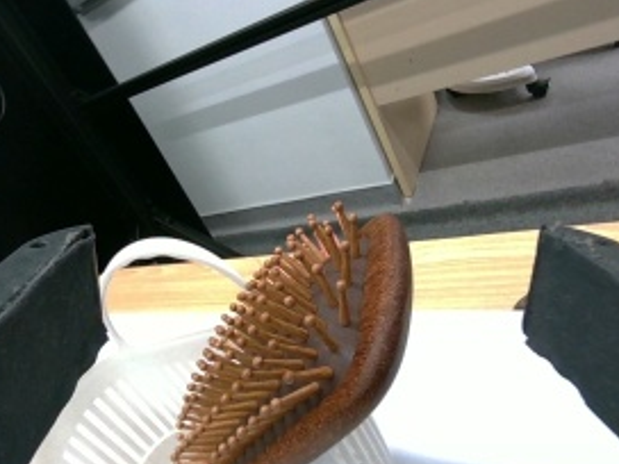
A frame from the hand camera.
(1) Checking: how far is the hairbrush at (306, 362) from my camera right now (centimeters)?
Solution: Roughly 14.2 cm from the viewpoint.
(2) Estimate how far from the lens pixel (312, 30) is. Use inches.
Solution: Pixel (312, 30) sits about 50.9 in away.
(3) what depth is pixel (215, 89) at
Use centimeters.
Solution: I'd estimate 150.5 cm.
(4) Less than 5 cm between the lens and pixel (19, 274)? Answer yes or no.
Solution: no
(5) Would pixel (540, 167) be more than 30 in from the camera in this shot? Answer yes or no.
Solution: yes
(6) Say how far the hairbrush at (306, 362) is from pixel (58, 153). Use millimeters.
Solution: roughly 1512 mm
